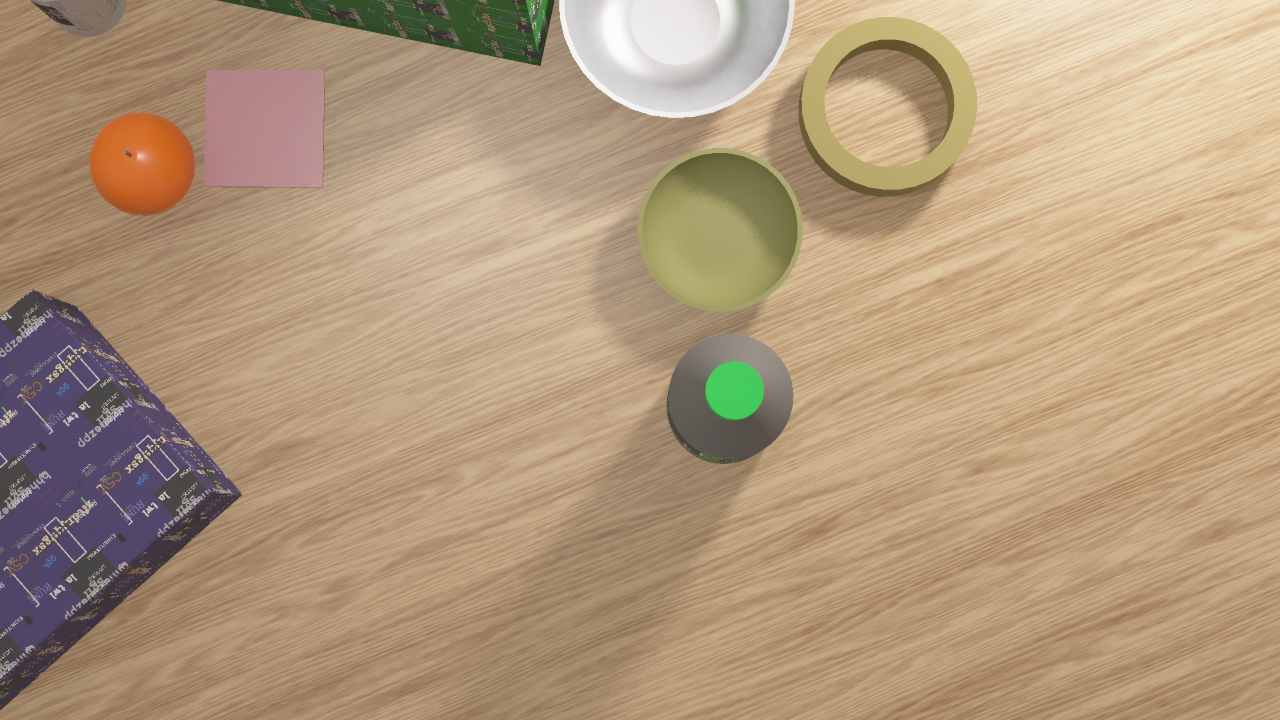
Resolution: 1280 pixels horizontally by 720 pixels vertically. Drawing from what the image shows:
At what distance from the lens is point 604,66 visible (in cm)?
111.6

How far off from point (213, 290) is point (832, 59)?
390 mm

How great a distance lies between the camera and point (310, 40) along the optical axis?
3.729 feet

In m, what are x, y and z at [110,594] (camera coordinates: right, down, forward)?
(-0.296, 0.131, 1.058)

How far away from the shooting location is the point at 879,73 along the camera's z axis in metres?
1.13

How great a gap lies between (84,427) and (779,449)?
0.39 metres

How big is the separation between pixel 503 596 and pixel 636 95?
303 millimetres

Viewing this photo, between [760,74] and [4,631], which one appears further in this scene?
[760,74]

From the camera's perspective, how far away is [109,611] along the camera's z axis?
1.10 m

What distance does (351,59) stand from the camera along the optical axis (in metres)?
1.14

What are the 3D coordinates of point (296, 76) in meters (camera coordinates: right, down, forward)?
(-0.205, -0.169, 1.132)

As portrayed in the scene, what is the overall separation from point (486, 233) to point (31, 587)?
1.068ft

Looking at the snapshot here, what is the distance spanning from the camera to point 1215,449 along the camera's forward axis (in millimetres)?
1115

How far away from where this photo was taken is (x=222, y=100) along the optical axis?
3.711ft

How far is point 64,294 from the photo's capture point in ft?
3.69
